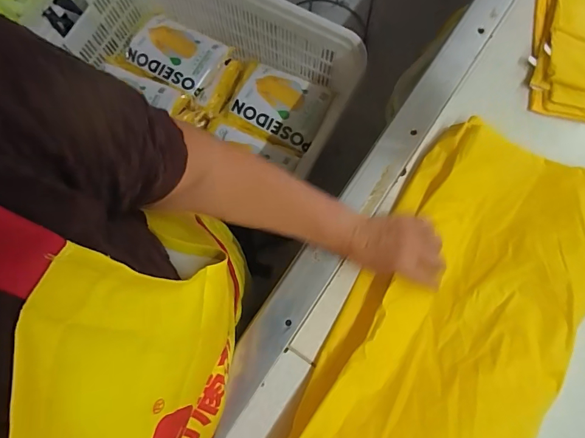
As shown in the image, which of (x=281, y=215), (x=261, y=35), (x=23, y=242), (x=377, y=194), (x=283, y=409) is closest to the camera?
(x=23, y=242)

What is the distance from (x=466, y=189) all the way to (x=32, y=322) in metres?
0.464

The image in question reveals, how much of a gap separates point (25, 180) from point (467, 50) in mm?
588

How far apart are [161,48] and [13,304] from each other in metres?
1.295

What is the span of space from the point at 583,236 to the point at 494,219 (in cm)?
9.6

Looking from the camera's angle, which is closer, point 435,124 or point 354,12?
point 435,124

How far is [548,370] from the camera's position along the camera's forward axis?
0.430 metres

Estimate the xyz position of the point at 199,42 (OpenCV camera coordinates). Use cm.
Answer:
(-29.5, -56.3, 129.3)

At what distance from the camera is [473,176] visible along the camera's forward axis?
1.610ft

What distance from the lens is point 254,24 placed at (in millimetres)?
1174

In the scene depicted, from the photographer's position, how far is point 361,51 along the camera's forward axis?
41.27 inches

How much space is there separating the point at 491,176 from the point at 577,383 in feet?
0.982

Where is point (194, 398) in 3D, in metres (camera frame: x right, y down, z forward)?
(-0.069, 0.127, 0.291)

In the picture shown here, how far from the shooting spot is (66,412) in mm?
185

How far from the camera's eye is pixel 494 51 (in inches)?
22.52

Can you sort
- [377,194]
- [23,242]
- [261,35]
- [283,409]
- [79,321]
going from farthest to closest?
[261,35], [377,194], [283,409], [79,321], [23,242]

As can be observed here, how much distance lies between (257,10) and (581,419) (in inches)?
44.67

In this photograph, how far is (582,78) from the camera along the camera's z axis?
53.2cm

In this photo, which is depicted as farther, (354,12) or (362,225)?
(354,12)

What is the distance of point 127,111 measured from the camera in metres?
0.239

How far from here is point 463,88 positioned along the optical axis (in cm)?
55.7

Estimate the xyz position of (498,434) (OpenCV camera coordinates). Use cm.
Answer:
(20.9, 21.7, 40.6)

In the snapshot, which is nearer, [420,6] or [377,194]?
[377,194]
